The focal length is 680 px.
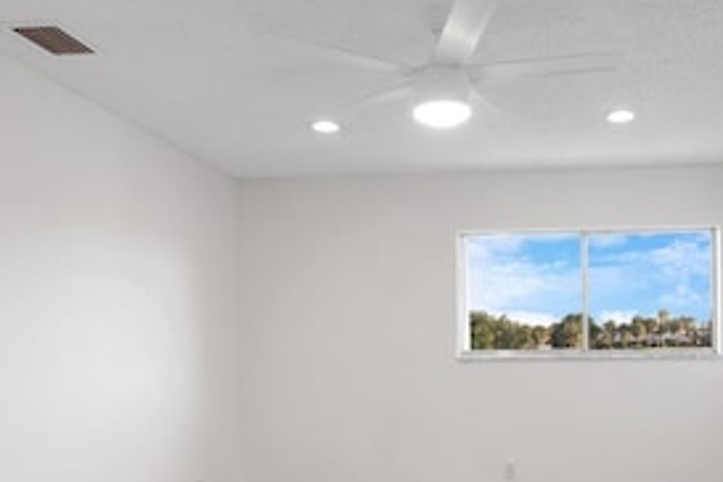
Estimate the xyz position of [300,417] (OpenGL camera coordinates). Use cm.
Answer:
(-41, -131, -501)

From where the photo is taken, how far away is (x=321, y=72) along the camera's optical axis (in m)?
3.20

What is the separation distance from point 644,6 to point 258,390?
3762 mm

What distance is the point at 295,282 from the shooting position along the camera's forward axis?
203 inches

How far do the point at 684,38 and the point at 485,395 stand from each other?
2834 mm

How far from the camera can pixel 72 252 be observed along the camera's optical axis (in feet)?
11.7

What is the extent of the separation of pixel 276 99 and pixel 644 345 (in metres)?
3.00

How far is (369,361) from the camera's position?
4.94 metres

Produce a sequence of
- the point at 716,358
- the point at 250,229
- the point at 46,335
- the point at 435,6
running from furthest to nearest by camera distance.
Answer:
the point at 250,229
the point at 716,358
the point at 46,335
the point at 435,6

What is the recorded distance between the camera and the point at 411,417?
15.8 ft

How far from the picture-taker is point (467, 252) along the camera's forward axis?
198 inches

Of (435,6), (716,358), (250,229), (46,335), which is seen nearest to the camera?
(435,6)

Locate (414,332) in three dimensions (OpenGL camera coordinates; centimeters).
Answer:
(41, -68, -489)

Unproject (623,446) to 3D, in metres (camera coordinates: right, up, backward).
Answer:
(1.85, -1.44, -4.39)

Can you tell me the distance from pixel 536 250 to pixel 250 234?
2.11 meters

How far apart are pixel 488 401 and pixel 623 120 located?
7.06ft

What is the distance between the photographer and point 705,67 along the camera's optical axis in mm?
2924

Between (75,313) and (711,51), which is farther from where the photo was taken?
(75,313)

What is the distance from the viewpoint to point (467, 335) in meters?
4.93

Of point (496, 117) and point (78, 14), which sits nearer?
point (78, 14)

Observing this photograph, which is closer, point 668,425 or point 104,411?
point 104,411

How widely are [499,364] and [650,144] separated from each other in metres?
1.80

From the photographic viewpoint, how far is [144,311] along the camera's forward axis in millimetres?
4102
